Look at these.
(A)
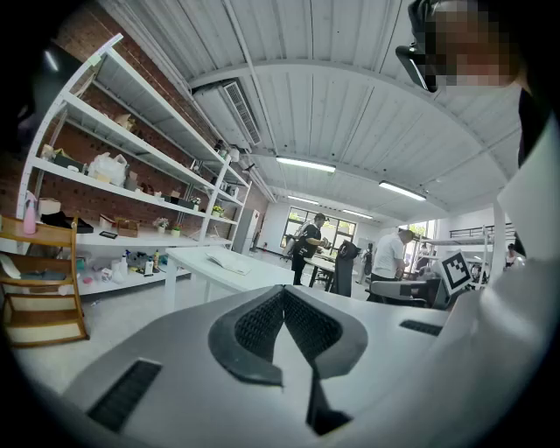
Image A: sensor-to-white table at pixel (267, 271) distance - 94 cm
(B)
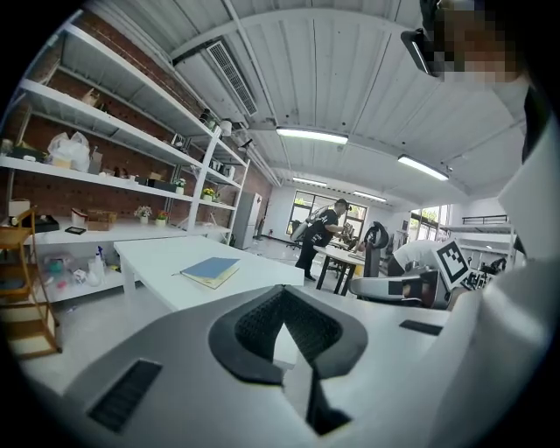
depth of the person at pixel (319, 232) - 204 cm
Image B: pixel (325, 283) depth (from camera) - 260 cm
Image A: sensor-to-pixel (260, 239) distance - 564 cm
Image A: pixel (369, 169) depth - 248 cm
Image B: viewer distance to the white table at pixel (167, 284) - 30 cm
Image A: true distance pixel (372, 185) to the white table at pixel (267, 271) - 355 cm
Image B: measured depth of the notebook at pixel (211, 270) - 45 cm
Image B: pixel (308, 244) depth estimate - 211 cm
